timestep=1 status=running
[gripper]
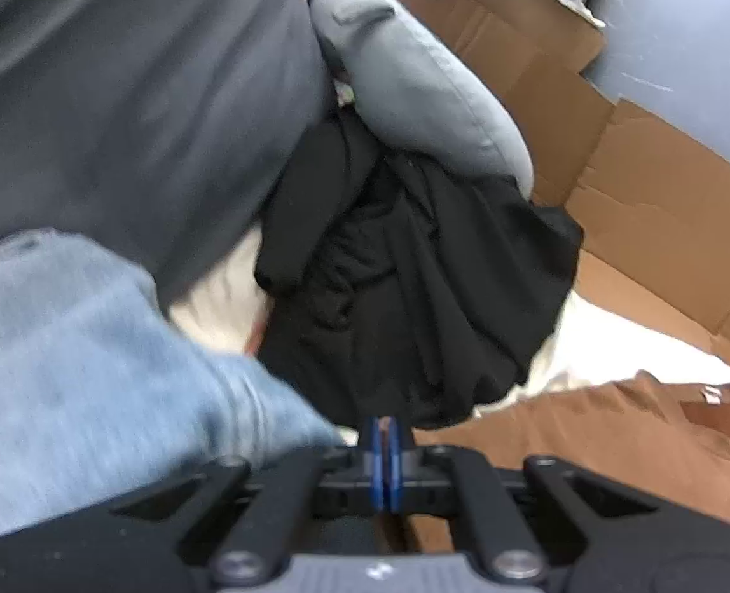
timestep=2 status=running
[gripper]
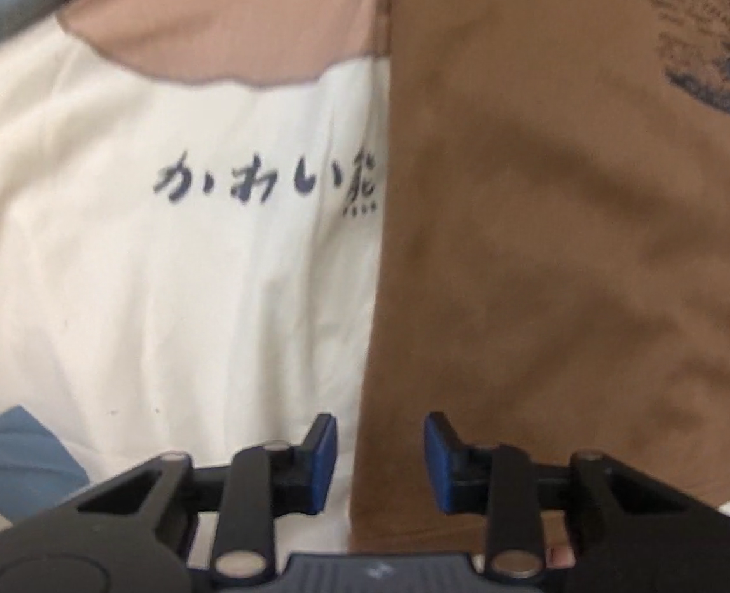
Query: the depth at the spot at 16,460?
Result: ~16.1 centimeters
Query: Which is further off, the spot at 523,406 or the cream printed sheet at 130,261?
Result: the spot at 523,406
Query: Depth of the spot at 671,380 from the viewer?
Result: ~22.4 centimeters
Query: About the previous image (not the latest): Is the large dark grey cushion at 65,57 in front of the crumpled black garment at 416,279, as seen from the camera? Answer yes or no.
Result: yes
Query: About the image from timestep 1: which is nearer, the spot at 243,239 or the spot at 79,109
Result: the spot at 79,109
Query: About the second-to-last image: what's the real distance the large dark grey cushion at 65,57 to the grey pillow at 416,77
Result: ~24.3 centimeters
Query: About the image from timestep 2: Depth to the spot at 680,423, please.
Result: ~22.6 centimeters
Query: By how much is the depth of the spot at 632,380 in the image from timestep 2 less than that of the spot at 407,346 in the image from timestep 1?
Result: 10.3 centimeters
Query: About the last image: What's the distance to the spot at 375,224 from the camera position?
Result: ~19.8 centimeters
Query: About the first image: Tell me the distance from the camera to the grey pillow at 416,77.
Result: ~32.5 centimeters
